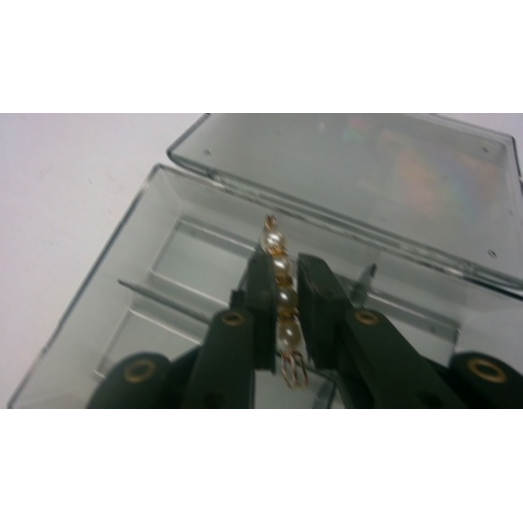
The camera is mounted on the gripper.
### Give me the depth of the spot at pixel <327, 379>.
14.1 cm.

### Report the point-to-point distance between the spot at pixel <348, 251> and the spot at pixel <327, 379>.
6.9 cm.

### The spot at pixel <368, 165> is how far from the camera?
17.3 cm.

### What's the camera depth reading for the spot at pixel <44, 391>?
14.8 cm.

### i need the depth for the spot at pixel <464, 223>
15.7 cm.

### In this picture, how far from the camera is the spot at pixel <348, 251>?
14.2 cm.

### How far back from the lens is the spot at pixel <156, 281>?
16.3 cm.

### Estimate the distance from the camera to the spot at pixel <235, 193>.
13.1 cm.

